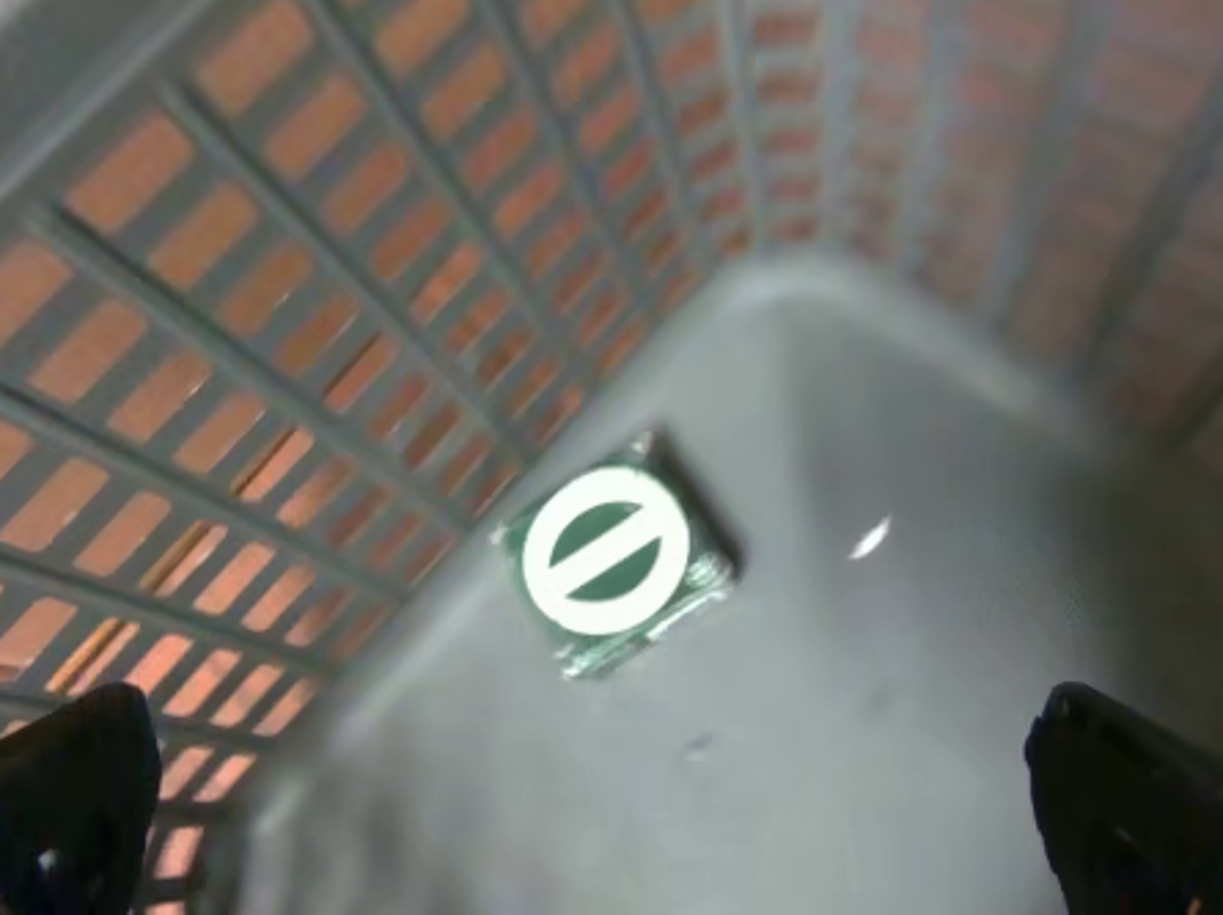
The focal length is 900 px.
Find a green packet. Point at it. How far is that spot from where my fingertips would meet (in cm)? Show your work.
Where the fingertips would meet: at (578, 737), depth ~ 9.5 cm
Green packet: at (619, 556), depth ~ 31.1 cm
Forward = object depth - fingertip depth = 31.1 - 9.5 = 21.6 cm
Right of the fingertips ~ 1.2 cm
Down from the fingertips ~ 1.3 cm
Total distance = sqrt(forward**2 + right**2 + down**2) = sqrt(21.6**2 + 1.2**2 + 1.3**2) = 21.7 cm
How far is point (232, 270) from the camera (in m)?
0.212
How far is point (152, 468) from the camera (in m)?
0.226
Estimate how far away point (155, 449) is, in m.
0.224
